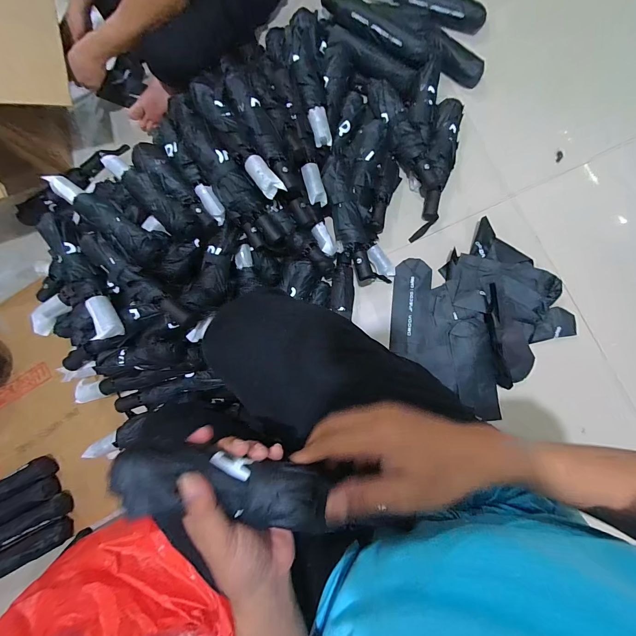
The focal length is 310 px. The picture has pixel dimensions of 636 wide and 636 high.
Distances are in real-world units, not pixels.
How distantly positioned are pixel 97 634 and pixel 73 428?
44.4 cm

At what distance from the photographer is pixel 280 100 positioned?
0.657 metres

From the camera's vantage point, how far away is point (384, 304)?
747mm

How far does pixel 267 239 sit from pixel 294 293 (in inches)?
5.08

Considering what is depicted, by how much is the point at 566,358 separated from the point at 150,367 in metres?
0.853

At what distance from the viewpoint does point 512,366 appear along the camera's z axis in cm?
65.8

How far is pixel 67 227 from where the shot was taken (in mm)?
610

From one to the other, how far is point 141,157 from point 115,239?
0.212 m

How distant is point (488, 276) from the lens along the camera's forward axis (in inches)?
26.87

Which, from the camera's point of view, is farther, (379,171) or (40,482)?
(40,482)

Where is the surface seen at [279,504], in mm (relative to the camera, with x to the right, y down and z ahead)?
(-32, 159, 268)

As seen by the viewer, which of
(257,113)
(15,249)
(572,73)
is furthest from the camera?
(572,73)

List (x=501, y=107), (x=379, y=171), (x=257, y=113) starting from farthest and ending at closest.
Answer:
1. (x=501, y=107)
2. (x=379, y=171)
3. (x=257, y=113)

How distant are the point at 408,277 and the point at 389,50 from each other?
19.01 inches

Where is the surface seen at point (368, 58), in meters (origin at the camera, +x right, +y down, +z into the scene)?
(0.108, -0.563, 0.680)

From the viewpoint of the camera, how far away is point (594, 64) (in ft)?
3.500

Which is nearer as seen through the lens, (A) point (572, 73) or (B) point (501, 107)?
(A) point (572, 73)

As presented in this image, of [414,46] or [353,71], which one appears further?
[353,71]

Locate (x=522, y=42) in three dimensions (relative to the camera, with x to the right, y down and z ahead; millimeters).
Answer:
(759, -1025, 1167)

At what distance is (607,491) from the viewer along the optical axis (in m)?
0.259

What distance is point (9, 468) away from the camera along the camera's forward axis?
0.825m

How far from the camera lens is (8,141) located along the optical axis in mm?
724

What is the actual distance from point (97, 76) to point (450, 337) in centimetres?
100.1
